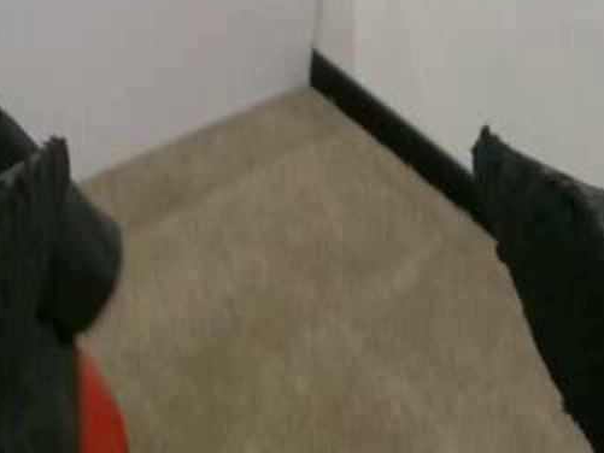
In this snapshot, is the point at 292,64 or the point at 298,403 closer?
the point at 298,403

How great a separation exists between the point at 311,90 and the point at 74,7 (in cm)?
48.4

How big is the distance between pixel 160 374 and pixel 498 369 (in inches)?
15.75

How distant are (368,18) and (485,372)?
0.458 meters

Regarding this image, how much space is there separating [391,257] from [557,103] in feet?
0.837

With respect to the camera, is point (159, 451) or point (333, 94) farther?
point (333, 94)

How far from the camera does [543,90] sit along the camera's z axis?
0.782m

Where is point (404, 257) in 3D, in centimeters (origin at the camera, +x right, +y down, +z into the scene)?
(13.8, 3.1, 84.0)

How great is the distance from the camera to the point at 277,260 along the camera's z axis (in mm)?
797

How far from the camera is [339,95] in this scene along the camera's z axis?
104.7 cm

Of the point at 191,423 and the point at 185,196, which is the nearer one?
the point at 191,423

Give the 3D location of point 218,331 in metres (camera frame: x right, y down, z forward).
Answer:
(-0.102, 0.095, 0.707)

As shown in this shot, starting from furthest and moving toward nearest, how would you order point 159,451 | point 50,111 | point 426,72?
1. point 426,72
2. point 50,111
3. point 159,451

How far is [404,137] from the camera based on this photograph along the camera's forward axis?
0.966 m

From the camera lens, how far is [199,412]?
637 millimetres

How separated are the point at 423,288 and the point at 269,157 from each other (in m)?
0.286

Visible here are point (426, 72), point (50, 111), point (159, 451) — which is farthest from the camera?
point (426, 72)

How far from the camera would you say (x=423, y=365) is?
728mm

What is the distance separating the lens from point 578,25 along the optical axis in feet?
2.393

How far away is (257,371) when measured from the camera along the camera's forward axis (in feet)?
2.238

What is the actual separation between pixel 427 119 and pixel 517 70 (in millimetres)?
160

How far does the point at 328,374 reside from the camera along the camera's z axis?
0.697 meters

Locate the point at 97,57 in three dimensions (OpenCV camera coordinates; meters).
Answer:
(-0.277, -0.171, 0.754)
